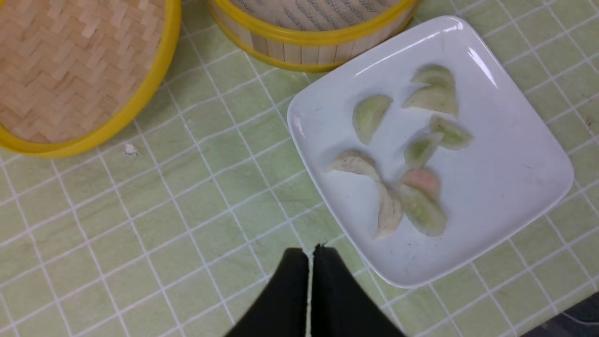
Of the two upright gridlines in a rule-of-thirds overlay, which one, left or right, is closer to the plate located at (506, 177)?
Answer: right
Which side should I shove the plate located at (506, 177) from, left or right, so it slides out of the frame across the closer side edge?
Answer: left
